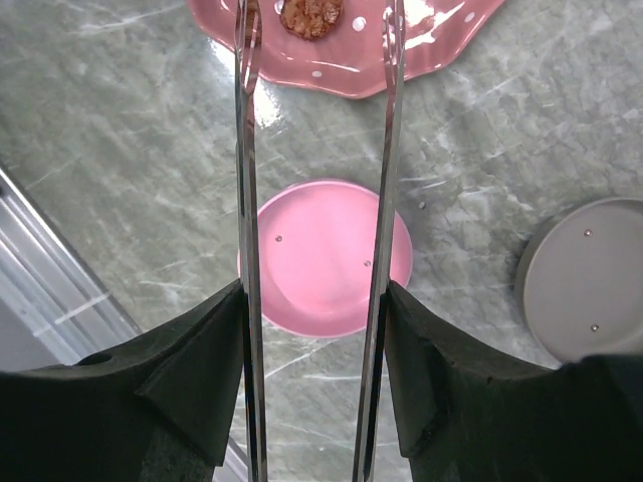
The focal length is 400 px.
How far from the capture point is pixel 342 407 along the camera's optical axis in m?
0.338

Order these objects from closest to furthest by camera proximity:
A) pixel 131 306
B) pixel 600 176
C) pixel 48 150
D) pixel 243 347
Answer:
pixel 243 347, pixel 600 176, pixel 48 150, pixel 131 306

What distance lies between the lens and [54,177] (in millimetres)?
292

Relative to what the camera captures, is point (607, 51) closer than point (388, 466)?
Yes

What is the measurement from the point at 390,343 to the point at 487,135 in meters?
0.170

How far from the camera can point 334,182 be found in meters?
0.231

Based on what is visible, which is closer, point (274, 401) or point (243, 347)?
point (243, 347)

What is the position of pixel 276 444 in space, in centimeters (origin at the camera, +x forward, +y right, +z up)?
(36.6, -4.9, -19.2)

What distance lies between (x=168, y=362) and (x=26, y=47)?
0.290 meters

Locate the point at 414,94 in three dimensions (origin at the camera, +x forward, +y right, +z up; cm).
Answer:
(23.8, 5.2, 8.7)

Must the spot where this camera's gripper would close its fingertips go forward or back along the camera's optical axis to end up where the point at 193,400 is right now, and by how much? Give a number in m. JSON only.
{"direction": "back", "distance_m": 0.061}

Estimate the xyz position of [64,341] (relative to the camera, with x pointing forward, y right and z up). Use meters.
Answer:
(0.350, -0.237, -0.092)

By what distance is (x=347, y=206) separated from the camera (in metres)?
0.258

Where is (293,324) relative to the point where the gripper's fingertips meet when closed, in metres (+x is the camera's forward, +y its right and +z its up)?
(0.128, -0.019, -0.042)

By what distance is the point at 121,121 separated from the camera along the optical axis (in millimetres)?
269

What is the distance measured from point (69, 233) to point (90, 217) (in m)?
0.026

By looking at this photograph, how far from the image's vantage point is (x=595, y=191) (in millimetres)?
245

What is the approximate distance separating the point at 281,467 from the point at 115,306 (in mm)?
216

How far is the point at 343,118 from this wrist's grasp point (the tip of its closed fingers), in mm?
137

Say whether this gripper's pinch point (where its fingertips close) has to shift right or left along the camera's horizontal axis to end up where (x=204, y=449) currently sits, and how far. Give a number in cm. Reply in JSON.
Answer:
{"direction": "left", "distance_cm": 2.5}

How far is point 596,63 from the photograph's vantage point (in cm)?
21.9

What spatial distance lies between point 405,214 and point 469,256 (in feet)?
0.177

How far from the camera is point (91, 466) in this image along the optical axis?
5.7 cm

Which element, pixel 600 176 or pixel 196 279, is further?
pixel 196 279

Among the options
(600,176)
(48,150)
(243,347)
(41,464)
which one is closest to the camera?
(41,464)

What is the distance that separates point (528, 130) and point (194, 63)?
21.1cm

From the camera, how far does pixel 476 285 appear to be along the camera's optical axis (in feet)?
0.916
